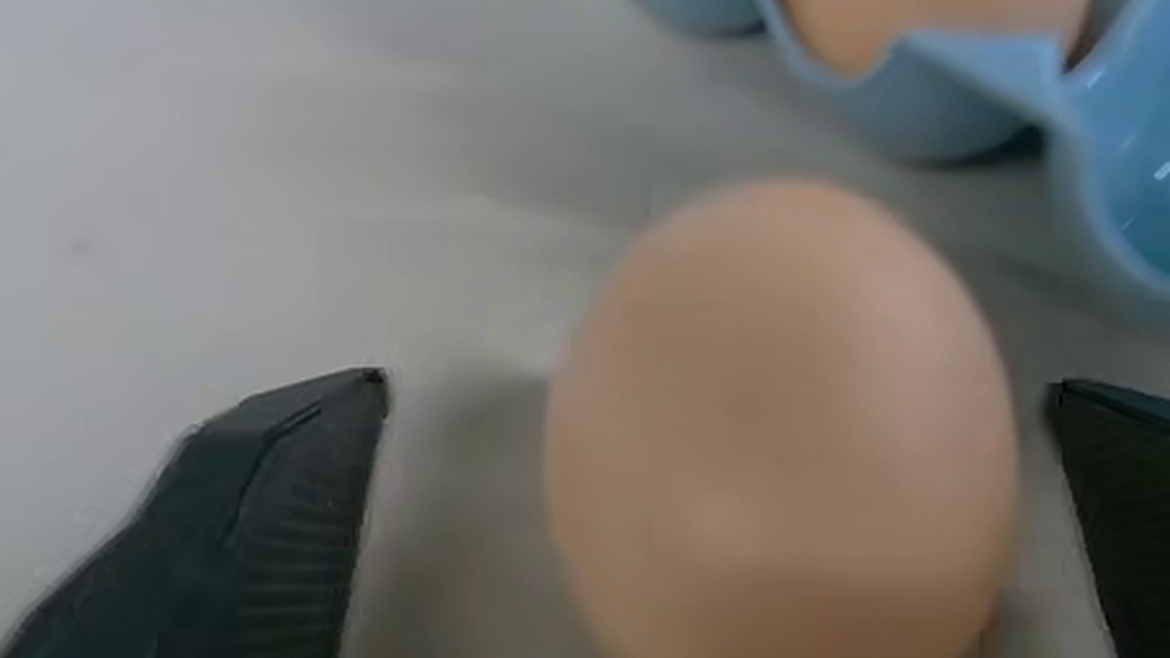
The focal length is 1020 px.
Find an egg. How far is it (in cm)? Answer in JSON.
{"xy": [785, 438], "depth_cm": 7.7}
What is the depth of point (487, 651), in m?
0.096
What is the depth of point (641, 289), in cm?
8.9
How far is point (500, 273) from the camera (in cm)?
13.2
